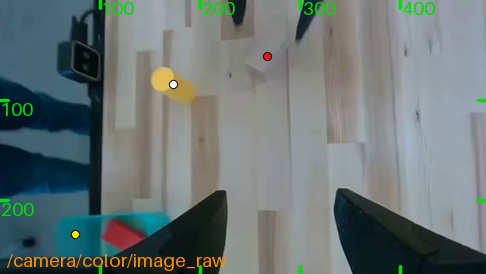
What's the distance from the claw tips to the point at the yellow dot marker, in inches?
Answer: approx. 13.7 inches
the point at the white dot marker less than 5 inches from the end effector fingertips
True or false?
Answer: false
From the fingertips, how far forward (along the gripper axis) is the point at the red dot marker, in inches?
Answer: approx. 11.2 inches
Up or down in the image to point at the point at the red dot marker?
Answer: up
